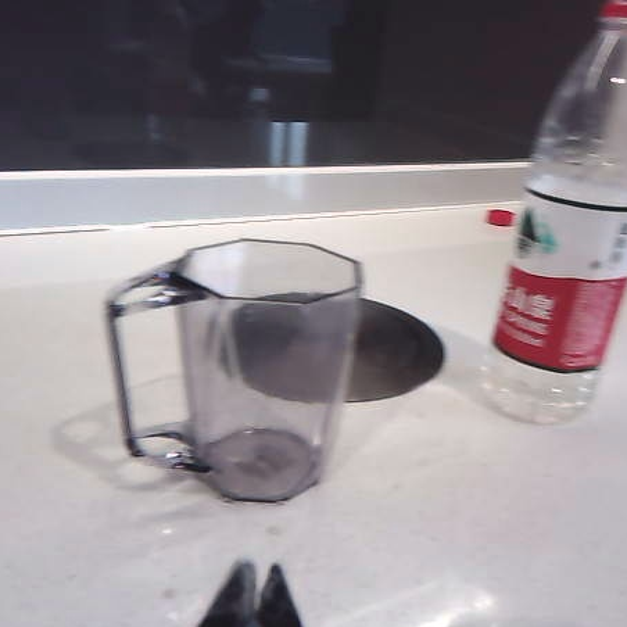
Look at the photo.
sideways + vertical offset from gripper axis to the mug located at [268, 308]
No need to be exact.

1 cm to the left / 3 cm down

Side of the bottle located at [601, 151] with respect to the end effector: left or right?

right

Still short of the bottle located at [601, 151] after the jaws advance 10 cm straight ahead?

yep

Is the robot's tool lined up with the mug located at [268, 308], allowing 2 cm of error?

nope

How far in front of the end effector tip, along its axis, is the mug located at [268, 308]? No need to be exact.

~15 cm

